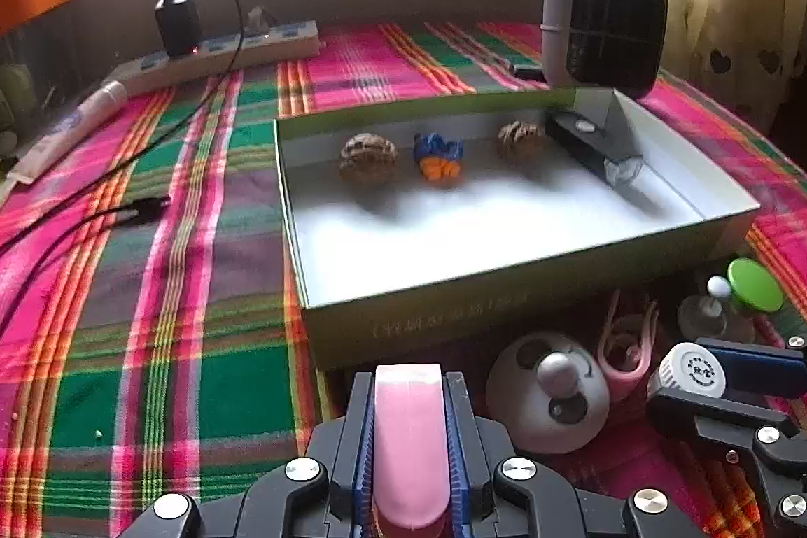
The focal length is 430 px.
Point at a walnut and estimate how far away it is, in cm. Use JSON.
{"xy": [366, 155], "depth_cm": 21.4}
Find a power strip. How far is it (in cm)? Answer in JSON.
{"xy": [288, 42], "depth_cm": 39.0}
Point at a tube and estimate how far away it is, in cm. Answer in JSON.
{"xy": [101, 105], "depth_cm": 31.4}
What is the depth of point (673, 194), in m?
0.239
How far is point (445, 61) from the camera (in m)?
0.395
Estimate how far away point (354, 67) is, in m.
0.377
